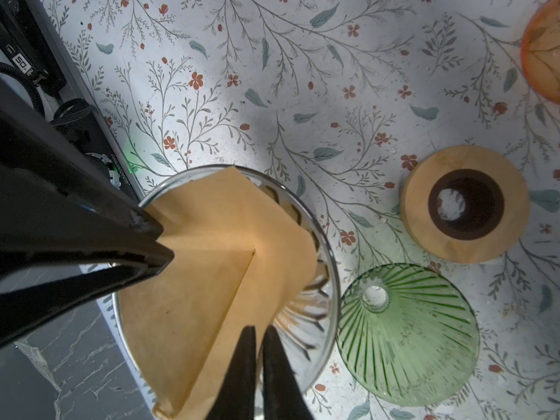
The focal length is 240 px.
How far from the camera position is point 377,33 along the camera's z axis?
0.844 feet

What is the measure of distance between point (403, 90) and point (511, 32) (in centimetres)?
10.7

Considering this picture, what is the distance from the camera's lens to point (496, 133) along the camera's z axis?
0.249 metres

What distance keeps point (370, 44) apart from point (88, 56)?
0.356 meters

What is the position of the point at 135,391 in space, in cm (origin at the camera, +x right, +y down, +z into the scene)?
(-18.1, 21.2, 28.4)

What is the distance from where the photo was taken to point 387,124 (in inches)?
10.14

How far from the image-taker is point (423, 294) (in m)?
0.207

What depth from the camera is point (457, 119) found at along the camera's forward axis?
0.252m

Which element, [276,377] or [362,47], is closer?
[276,377]

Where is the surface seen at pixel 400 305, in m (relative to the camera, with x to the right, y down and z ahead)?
(0.122, 0.092, 0.257)

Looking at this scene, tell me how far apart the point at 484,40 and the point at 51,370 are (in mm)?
624

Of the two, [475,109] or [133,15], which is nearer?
[475,109]

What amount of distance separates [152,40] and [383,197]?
1.081ft

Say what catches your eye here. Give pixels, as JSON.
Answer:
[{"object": "clear glass dripper", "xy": [314, 312]}, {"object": "green ribbed glass dripper", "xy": [408, 334]}, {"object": "loose wooden ring", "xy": [466, 203]}, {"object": "brown paper coffee filter", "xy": [219, 247]}]

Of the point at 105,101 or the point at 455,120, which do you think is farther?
the point at 105,101

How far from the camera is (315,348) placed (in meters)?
0.104

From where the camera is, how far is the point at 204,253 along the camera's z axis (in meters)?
0.137

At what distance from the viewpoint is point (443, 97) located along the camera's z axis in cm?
25.3
